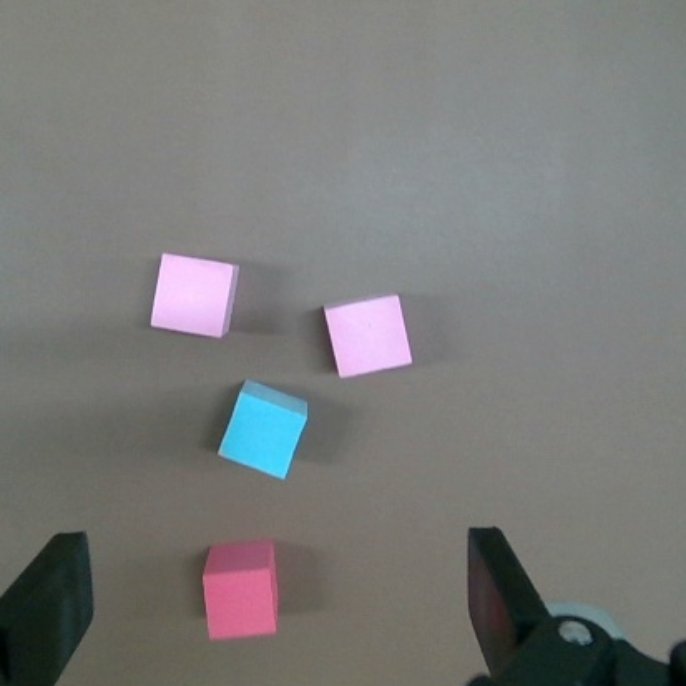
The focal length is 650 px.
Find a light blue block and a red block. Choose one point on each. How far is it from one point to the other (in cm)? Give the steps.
Light blue block: at (263, 429), depth ~ 54.6 cm
Red block: at (238, 588), depth ~ 54.9 cm
Difference across the image ~ 14.0 cm
Depth difference = 54.9 - 54.6 = 0.3 cm
Distance = sqrt(difference across the image**2 + depth difference**2) = sqrt(14.0**2 + 0.3**2) = 14.0 cm
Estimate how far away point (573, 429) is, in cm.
60.3
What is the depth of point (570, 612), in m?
0.614
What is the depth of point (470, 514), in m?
0.609
